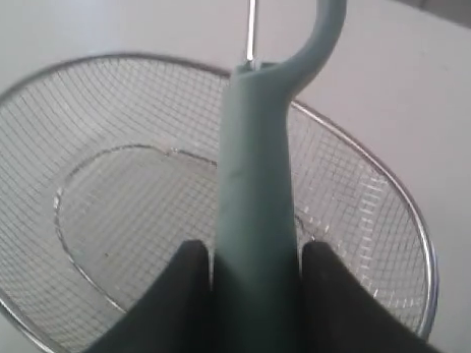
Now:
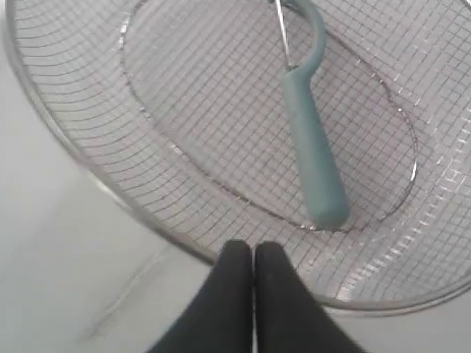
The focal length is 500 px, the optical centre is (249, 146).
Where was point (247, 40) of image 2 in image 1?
[174, 191]
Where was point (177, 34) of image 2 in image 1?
[110, 191]
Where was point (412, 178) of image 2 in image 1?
hidden
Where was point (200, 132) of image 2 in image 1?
[132, 277]
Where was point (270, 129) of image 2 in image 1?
hidden
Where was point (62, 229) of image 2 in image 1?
out of view
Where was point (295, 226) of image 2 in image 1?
out of view
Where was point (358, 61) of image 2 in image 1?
hidden
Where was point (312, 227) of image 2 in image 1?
out of view
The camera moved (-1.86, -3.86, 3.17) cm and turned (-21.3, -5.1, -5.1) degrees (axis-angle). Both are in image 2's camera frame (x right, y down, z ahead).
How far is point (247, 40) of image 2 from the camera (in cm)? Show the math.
Match in image 1: (174, 191)
Lens distortion: small
Without the rotation = (174, 191) rotated by (21.3, 5.1, 5.1) degrees = (222, -3)
Parallax in y = -3 - 40 = -43 px
Pixels from centre = -3 - 146 = -149 px
Depth = (focal length * move down - pixels from centre * move ahead) / parallax = (500 * (-3.86) - (-149) * 3.17) / (-43) = (-1930 - (-472.33)) / (-43) = -1457.67 / (-43) = 33.9 cm
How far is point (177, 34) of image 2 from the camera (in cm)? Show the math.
Match in image 1: (110, 191)
Lens distortion: small
Without the rotation = (110, 191) rotated by (21.3, 5.1, 5.1) degrees = (158, -9)
Parallax in y = -9 - 34 = -43 px
Pixels from centre = -9 - 146 = -155 px
Depth = (focal length * move down - pixels from centre * move ahead) / parallax = (500 * (-3.86) - (-155) * 3.17) / (-43) = (-1930 - (-491.35)) / (-43) = -1438.65 / (-43) = 33.5 cm
